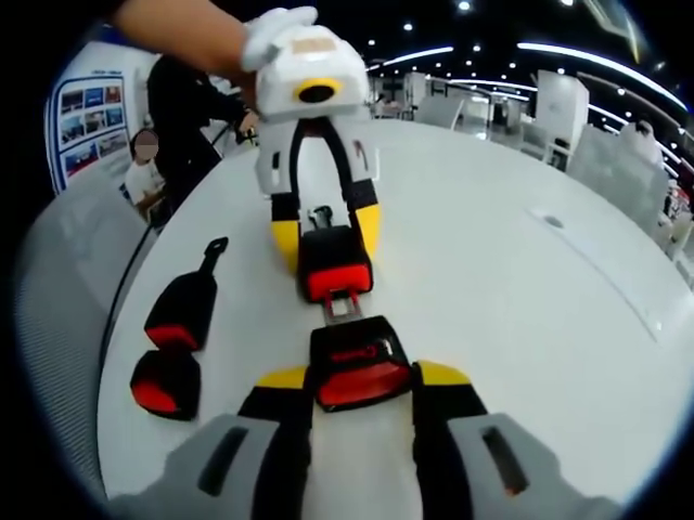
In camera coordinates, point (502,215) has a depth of 26.8 centimetres.
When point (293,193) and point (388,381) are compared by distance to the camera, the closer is point (388,381).
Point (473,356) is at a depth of 12.6 centimetres.
